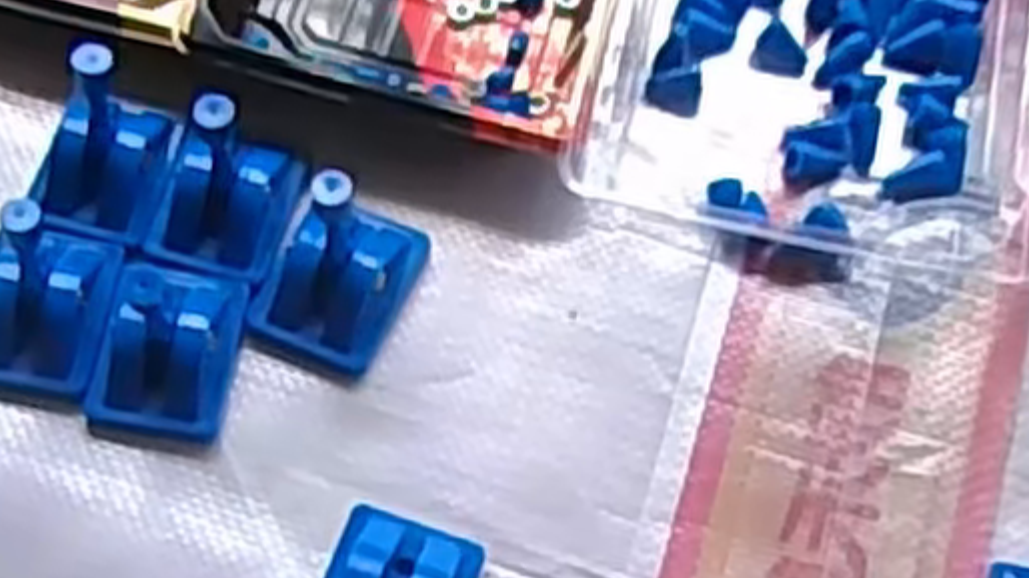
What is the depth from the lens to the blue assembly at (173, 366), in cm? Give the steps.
Edge pixels: (189, 270), (146, 443)
Physical size across the line of sight ≈ 4.5 cm
Size in the image = √((189 − 146)² + (443 − 270)²) = 178 px
Focal length ≈ 1540 px
Depth = focal length × physical size ÷ size in the image = 1540 × 4.5 ÷ 178 = 38.9 cm
